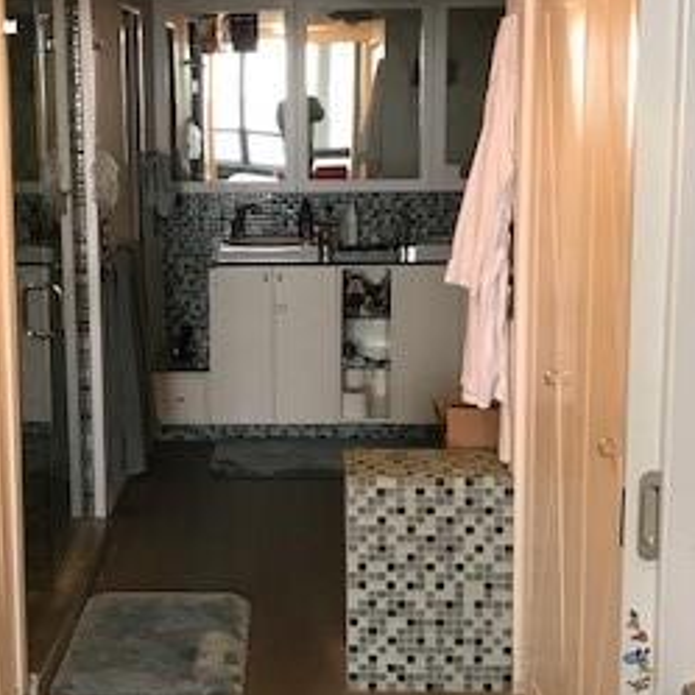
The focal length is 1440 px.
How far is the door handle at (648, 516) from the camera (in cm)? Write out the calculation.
Edge pixels: (651, 470), (648, 562)
Real size ~ 15.0 cm
Apparent size = sqrt((651 - 648)**2 + (562 - 470)**2) = 92 px
Distance from the camera = focal length * real size / apparent size = 1440 * 15.0 / 92 = 234.8 cm
